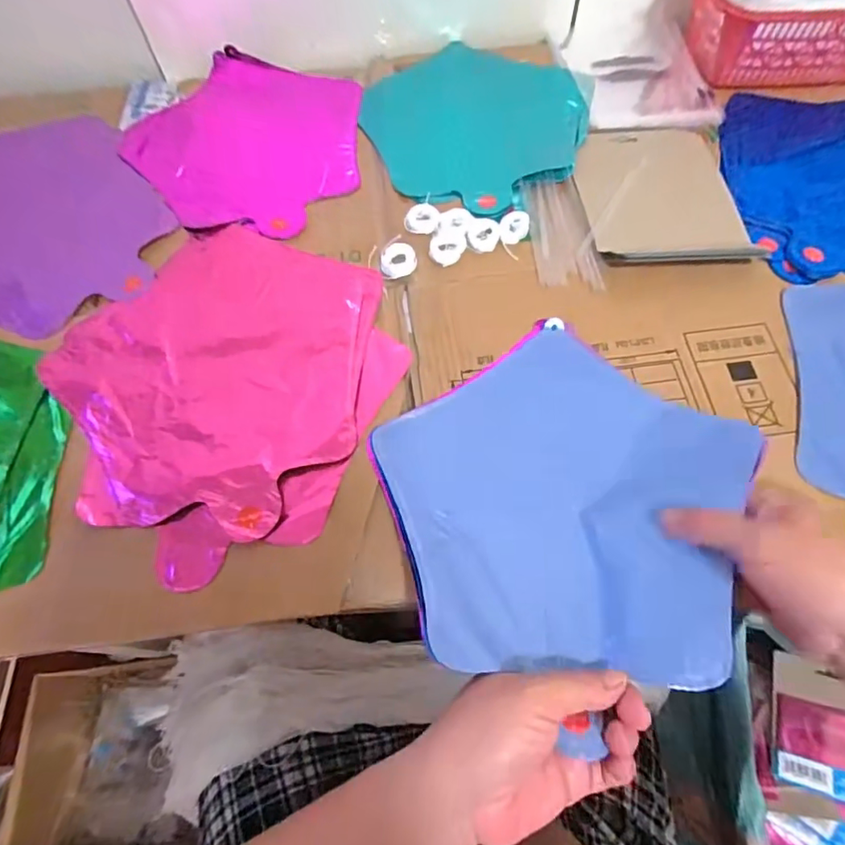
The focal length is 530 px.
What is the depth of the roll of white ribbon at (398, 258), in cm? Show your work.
Edges: (397, 241), (397, 279)
Actual size ≈ 3.1 cm
Size in pixels = 279 - 241 = 38 px
Depth = focal length · actual size / size in pixels = 530 · 3.1 / 38 = 43.2 cm
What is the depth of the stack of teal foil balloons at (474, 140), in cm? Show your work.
Edges: (358, 124), (588, 124)
Actual size ≈ 22.6 cm
Size in pixels = 588 - 358 = 230 px
Depth = focal length · actual size / size in pixels = 530 · 22.6 / 230 = 52.1 cm
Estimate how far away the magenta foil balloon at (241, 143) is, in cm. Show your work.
Edges: (119, 145), (356, 145)
Actual size ≈ 23.6 cm
Size in pixels = 356 - 119 = 237 px
Depth = focal length · actual size / size in pixels = 530 · 23.6 / 237 = 52.8 cm
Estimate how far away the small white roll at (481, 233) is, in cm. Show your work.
Edges: (483, 218), (483, 253)
Actual size ≈ 3.0 cm
Size in pixels = 253 - 218 = 35 px
Depth = focal length · actual size / size in pixels = 530 · 3.0 / 35 = 45.4 cm
